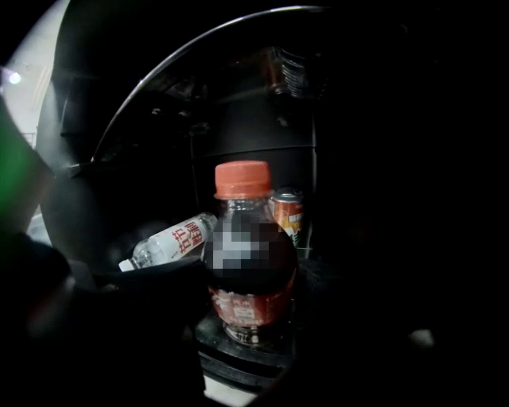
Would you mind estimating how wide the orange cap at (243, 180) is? 2.0 cm
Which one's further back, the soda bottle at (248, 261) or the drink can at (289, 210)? The drink can
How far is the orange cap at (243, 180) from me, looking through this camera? 6.1 cm
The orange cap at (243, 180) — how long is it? 3.1 cm
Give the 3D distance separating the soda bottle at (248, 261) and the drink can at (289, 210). 16.3 cm
